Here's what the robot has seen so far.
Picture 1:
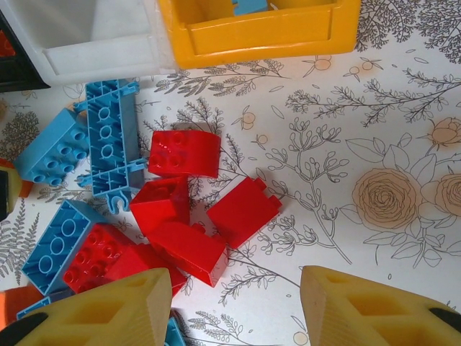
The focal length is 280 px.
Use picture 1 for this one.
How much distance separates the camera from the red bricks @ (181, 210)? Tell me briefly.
Around 0.195 m.
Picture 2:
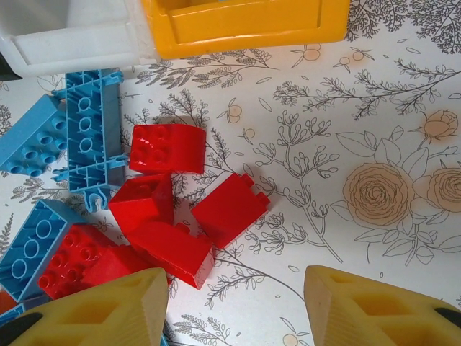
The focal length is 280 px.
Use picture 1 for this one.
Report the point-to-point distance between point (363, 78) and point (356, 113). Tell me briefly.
0.027 m or so.
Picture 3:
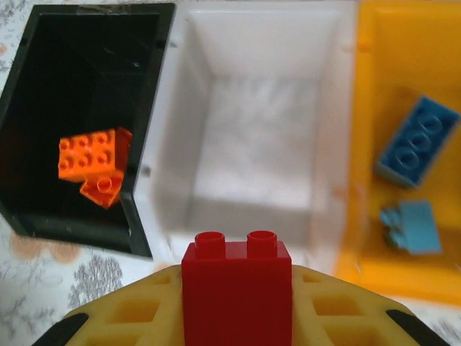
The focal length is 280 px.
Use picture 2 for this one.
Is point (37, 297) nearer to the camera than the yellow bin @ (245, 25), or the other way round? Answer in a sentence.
The yellow bin @ (245, 25) is nearer the lens.
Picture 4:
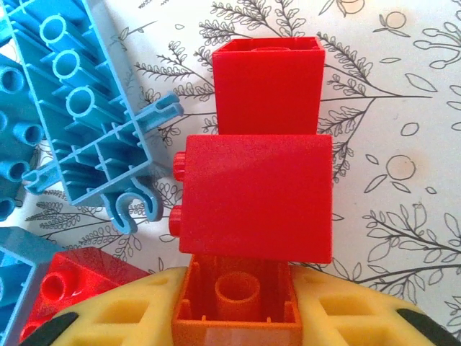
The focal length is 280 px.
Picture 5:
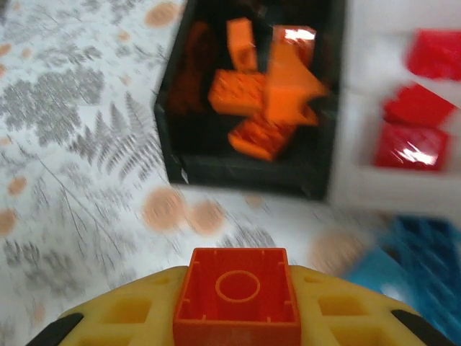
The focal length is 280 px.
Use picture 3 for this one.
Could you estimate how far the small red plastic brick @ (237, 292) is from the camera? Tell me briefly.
Looks like 0.071 m.
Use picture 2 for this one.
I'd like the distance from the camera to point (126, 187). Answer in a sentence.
The camera is 0.194 m from point (126, 187).
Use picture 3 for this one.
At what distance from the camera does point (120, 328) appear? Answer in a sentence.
It's about 0.058 m away.
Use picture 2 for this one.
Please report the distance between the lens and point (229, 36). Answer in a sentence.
The camera is 0.175 m from point (229, 36).
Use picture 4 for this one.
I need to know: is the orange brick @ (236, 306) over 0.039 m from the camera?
Yes.
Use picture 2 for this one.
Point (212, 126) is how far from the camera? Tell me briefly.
0.203 m.
